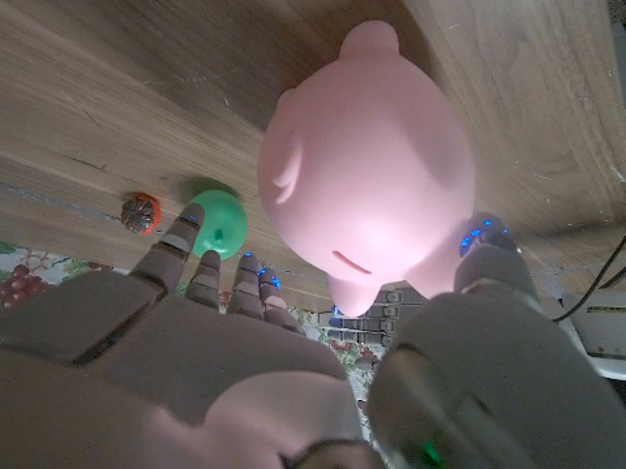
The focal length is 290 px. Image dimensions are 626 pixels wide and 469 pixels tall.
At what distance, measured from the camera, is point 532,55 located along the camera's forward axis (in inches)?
7.03

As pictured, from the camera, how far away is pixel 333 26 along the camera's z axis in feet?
0.54

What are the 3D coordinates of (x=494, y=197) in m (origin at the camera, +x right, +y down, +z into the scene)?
(0.183, -0.034, 0.312)

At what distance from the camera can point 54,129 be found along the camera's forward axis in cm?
23.4

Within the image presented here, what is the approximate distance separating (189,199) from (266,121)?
0.16 metres

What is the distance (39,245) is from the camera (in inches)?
19.05

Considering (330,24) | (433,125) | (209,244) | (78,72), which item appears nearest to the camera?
(433,125)

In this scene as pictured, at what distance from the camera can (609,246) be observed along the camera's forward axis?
41.2cm

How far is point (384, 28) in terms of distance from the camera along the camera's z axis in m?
0.16

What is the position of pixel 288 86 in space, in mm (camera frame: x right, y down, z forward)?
(-17, -91, 197)

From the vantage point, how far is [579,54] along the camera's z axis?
0.18 meters

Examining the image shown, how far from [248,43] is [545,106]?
0.20 meters

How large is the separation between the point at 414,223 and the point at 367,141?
0.04 m

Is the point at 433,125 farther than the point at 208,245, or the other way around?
the point at 208,245

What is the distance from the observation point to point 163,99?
206 millimetres

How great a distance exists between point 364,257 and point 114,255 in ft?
1.80

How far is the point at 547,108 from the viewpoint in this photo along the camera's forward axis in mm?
212

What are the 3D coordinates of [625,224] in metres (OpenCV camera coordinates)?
(0.349, -0.009, 0.356)

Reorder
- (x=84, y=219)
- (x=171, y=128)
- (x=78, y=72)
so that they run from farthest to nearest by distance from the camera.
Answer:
(x=84, y=219)
(x=171, y=128)
(x=78, y=72)

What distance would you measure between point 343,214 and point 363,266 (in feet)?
0.11

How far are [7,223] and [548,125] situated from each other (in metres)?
0.65

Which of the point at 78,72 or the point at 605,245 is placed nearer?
the point at 78,72
